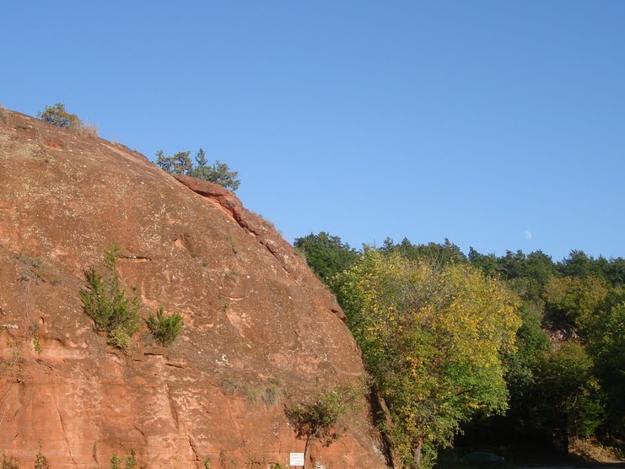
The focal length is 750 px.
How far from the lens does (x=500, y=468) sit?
152 ft

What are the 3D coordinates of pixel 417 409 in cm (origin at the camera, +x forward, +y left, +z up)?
(3237, -448, -746)

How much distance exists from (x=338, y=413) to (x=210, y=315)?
6.00 m

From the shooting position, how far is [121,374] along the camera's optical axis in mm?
24382

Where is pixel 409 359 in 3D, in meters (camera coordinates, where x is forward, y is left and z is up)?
(32.27, -4.12, -5.33)

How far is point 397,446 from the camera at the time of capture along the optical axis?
31408 mm

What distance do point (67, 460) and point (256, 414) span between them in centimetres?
677

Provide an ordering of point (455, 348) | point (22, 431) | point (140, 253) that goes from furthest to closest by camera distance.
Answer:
point (455, 348), point (140, 253), point (22, 431)

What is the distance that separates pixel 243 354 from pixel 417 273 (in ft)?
36.7

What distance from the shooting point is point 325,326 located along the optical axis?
32.5 metres

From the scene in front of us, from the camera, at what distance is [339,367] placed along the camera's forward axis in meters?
31.6

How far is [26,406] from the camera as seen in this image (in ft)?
73.9

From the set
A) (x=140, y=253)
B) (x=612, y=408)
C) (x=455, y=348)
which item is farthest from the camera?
(x=612, y=408)

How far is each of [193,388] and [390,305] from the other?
12.2m

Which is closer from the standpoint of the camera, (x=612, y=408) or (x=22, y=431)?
(x=22, y=431)

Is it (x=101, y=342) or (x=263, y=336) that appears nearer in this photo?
(x=101, y=342)

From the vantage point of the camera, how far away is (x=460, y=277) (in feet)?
123

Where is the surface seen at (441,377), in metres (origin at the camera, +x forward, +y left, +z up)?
(34.17, -5.80, -6.43)

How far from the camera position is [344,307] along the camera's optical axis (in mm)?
44748

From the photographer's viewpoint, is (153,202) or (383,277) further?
(383,277)

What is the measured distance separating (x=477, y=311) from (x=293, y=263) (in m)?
8.82

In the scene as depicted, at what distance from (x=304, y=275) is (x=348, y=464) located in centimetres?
940

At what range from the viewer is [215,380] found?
2632 centimetres
